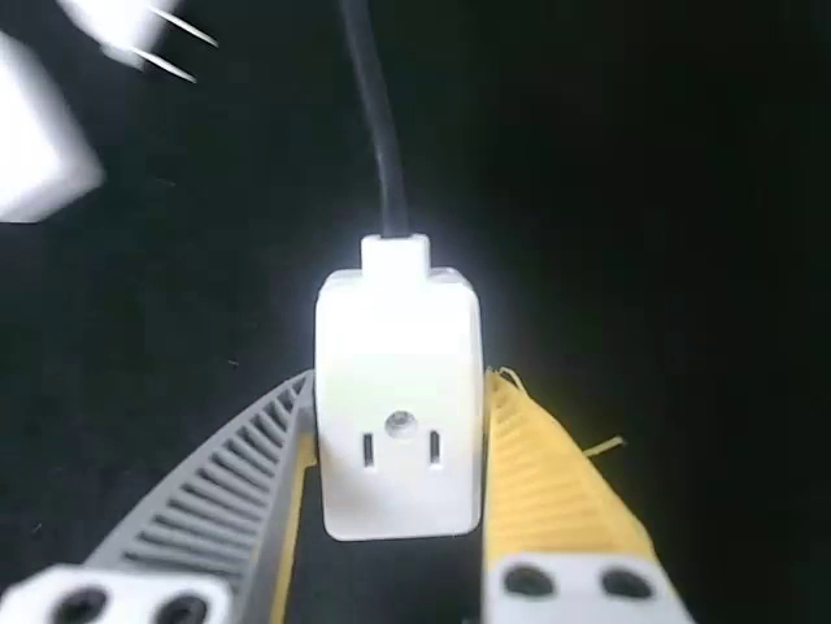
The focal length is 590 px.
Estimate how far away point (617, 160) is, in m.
0.182
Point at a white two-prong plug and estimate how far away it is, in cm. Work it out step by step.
Position in the image: (396, 328)
Opposite edges: (399, 239), (399, 537)
Apparent size = 537 − 239 = 298 px
Real size ≈ 5.9 cm
Distance from the camera = focal length × real size ÷ apparent size = 590 × 5.9 ÷ 298 = 11.7 cm
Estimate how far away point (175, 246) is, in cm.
18.4
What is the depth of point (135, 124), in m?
0.180
